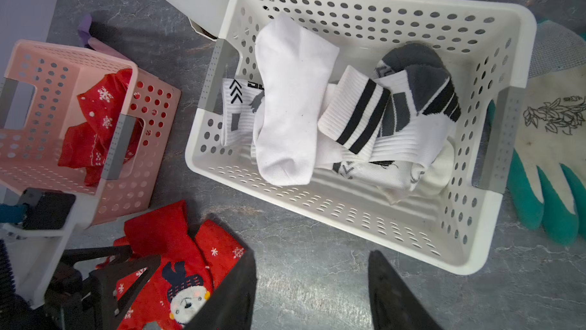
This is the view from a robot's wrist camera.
Euclidean distance, fingertips → the white striped socks at (356,112)?
[A] 148 mm [B] 84 mm
A
Where does the white basket at (367,221) sit laterally compared with the fingertips?
[A] right 56 mm [B] left 56 mm
A
How far to go forward till I'm level with the white basket at (367,221)?
[A] 98 mm [B] 57 mm
A
